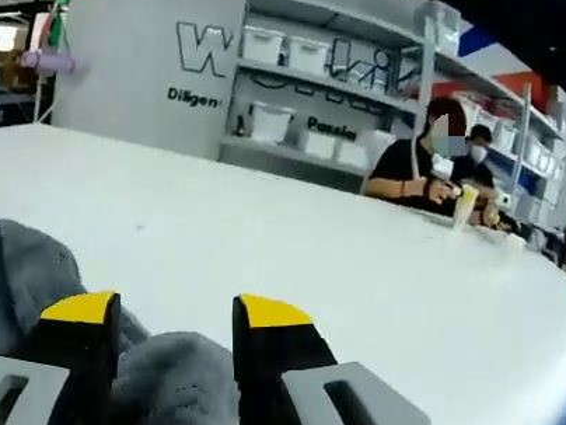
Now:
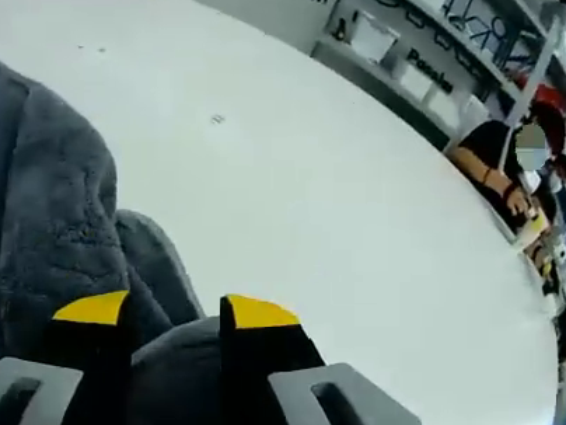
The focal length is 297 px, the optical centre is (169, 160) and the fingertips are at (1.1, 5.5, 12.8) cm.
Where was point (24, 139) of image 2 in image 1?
[11, 248]
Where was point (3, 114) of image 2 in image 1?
out of view
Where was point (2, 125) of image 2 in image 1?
out of view
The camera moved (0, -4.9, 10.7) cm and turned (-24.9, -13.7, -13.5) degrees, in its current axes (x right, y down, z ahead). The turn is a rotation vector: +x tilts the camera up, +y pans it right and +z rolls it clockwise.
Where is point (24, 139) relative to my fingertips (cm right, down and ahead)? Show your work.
In image 1: (11, 248)
Lens distortion: too large to triangulate
Depth by eye ≈ 18.4 cm
Right of the camera ≈ -9.8 cm
Down from the camera ≈ -1.4 cm
Offset = (right, down, depth) - fingertips = (-9.8, -1.4, 18.4) - (1.1, 5.5, 12.8) = (-10.9, -6.9, 5.6) cm
Between the fingers? no
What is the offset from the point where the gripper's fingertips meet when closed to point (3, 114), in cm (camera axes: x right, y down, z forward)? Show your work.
In image 1: out of view, so can't triangulate
Depth by eye ≈ 25.2 cm
Right of the camera ≈ -16.0 cm
Down from the camera ≈ -4.5 cm
Offset = (right, down, depth) - fingertips = (-16.0, -4.5, 25.2) - (1.1, 5.5, 12.8) = (-17.1, -10.0, 12.4) cm
Between the fingers? no
